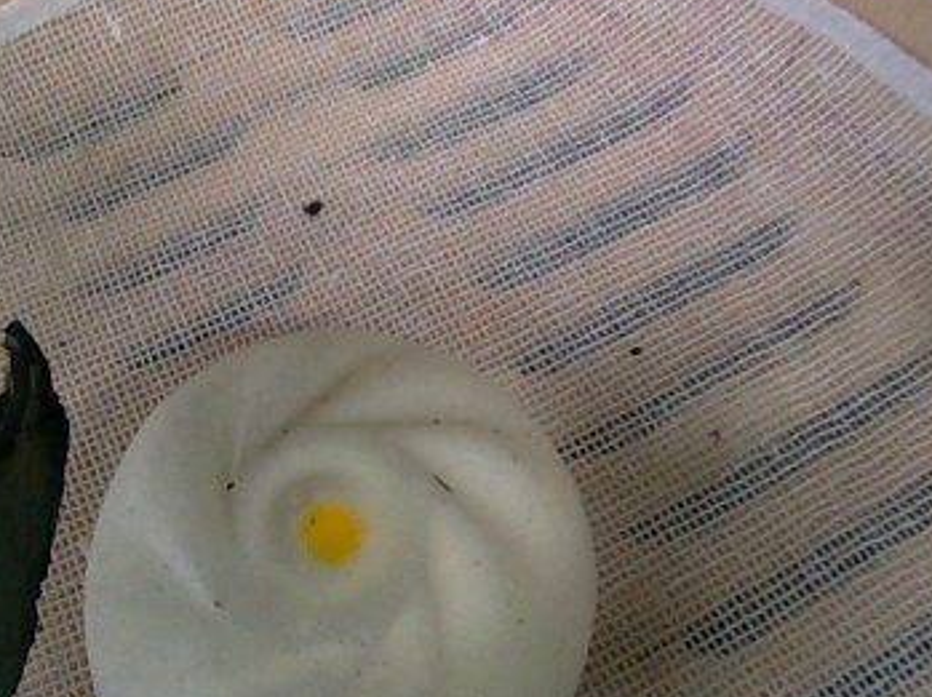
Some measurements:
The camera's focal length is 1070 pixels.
| the bun up/down from approach axis (gripper frame) | 1.6 cm down |
| the bun L-R distance from jaws | 1.5 cm left |
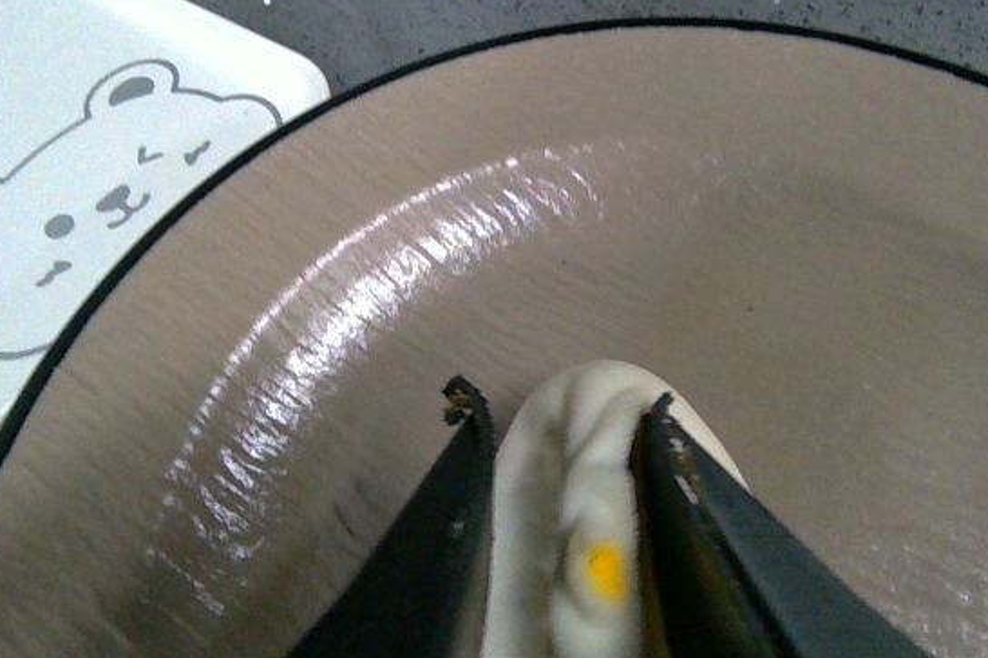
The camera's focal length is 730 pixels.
| the matte cream tray located at 80,76 L-R distance from jaws | 16.9 cm left |
